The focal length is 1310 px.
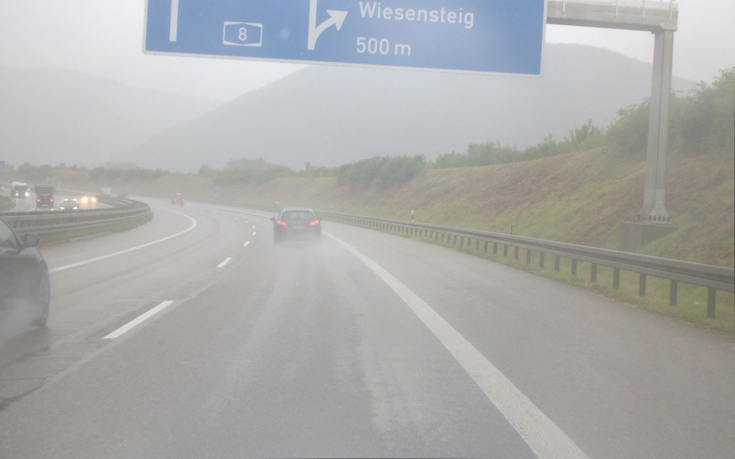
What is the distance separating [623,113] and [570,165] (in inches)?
79.3

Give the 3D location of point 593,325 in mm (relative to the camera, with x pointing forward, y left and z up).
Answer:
(36269, -6310, -2764)

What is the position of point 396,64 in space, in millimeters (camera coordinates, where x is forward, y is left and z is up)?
(36082, -846, 4374)

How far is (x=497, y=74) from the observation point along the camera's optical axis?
3621 cm

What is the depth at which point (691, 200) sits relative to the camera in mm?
39939

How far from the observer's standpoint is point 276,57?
1413 inches

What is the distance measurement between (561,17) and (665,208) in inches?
237

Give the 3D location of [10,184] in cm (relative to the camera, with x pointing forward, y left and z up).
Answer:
(3523, 952, 106)

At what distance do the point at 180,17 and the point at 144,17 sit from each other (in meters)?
0.97

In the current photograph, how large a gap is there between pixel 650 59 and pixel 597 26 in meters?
1.71

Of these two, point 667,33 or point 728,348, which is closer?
point 728,348

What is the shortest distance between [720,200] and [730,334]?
22682 mm

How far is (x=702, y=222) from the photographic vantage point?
36.2 m

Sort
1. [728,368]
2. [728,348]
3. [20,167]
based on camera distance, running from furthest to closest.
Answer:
[20,167] → [728,348] → [728,368]

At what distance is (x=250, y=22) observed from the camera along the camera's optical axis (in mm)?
35807

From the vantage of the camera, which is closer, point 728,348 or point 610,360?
point 728,348

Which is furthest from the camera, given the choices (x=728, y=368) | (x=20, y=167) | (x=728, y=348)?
(x=20, y=167)

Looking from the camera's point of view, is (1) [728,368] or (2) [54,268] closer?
(1) [728,368]

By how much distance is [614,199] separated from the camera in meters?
36.2

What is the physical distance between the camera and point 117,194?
35862mm

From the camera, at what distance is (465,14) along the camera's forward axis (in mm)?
36078

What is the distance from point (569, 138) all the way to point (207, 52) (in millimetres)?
10226

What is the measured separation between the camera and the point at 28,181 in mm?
35464
